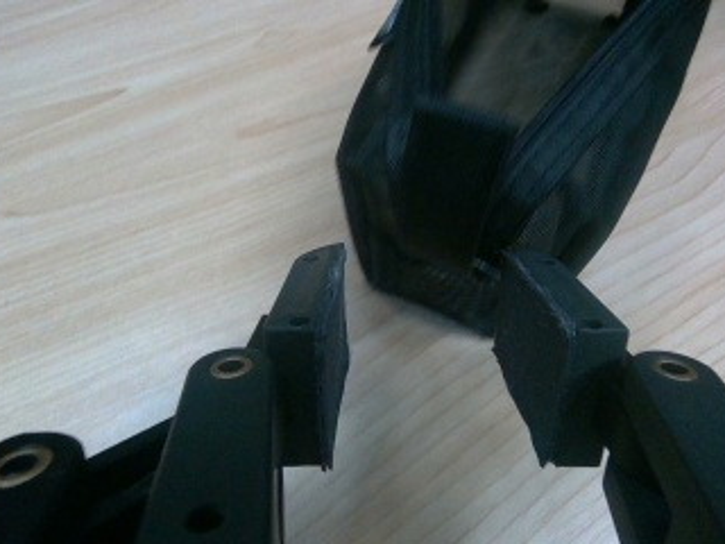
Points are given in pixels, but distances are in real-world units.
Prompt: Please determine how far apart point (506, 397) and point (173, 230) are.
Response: Somewhere around 128 mm.

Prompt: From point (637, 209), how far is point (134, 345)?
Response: Looks like 182 mm.

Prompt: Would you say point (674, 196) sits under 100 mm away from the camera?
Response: no

